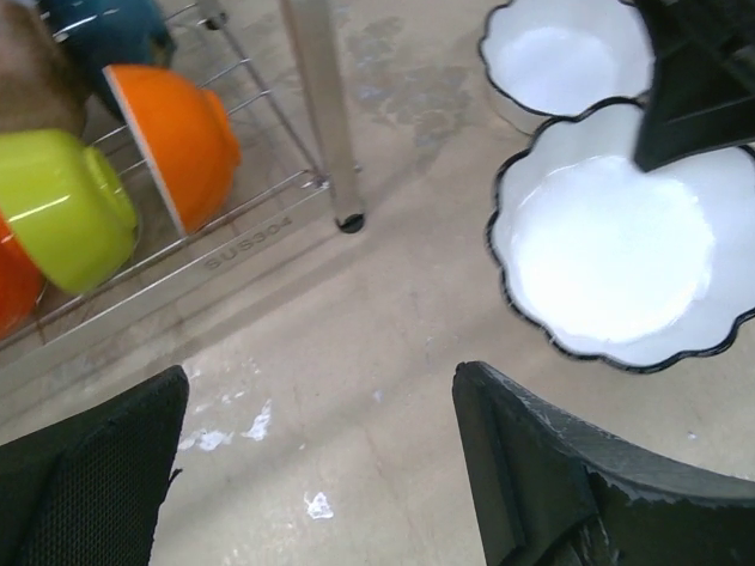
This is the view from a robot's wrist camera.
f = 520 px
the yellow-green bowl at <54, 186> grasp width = 7 cm
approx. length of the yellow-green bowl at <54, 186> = 10 cm
